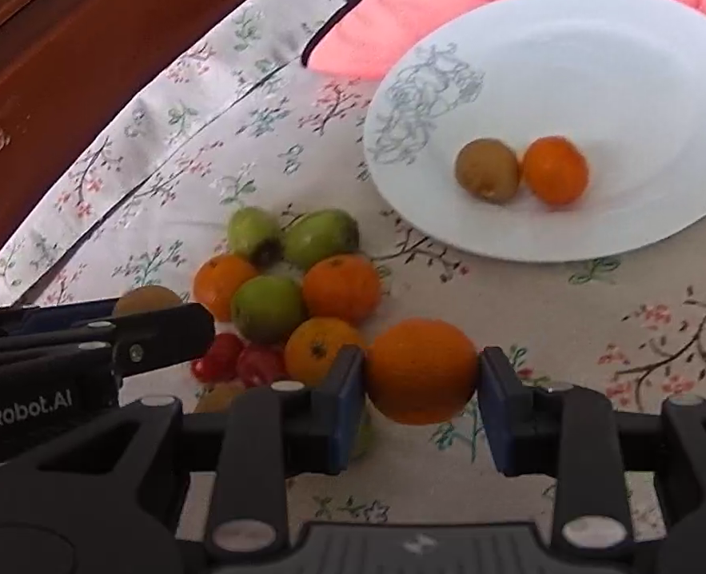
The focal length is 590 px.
The real-world distance between the spot at pixel (436, 328) and the spot at pixel (555, 203) is approximately twelve centimetres.
Between the spot at pixel (513, 345) and the spot at pixel (436, 328), the greater distance from the camera belongs to the spot at pixel (513, 345).
The camera's distance to the spot at pixel (144, 199) comes out to thirty-eight centimetres.
In the depth comparison of the spot at pixel (152, 323) and the spot at pixel (555, 203), the closer one is the spot at pixel (152, 323).
